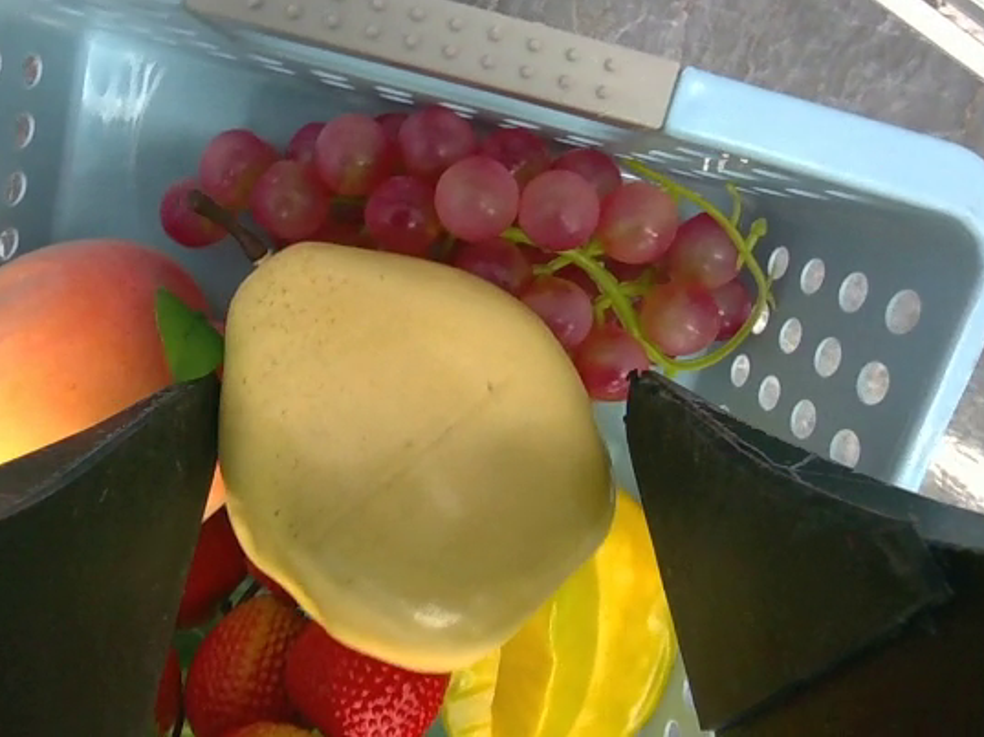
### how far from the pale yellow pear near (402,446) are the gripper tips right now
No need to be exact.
Looks like 3 centimeters.

